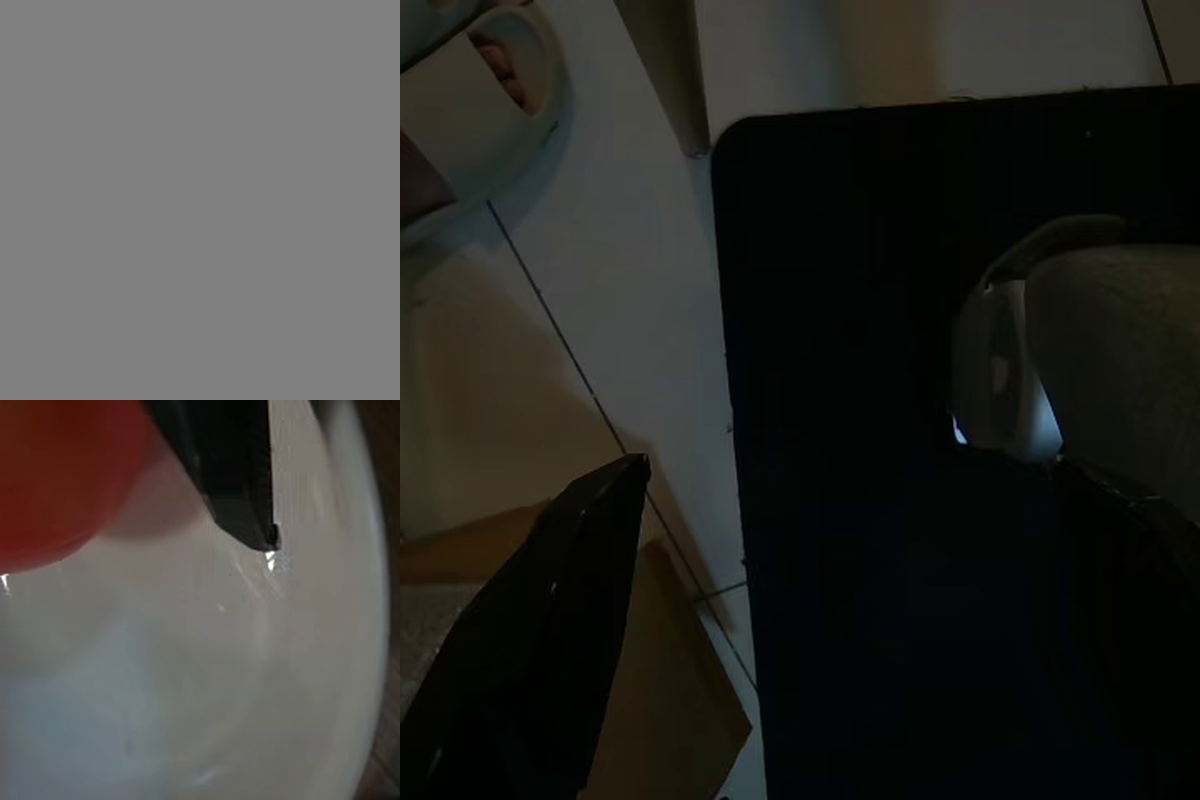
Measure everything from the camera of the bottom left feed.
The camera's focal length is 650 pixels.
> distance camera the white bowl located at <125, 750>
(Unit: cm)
roughly 14.2 cm
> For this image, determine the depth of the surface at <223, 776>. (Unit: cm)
roughly 12.8 cm
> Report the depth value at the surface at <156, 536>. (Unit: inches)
roughly 5.4 in
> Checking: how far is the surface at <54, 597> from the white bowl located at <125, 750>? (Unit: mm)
roughly 38 mm
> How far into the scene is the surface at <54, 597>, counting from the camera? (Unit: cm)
roughly 15.3 cm
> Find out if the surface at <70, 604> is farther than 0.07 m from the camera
yep
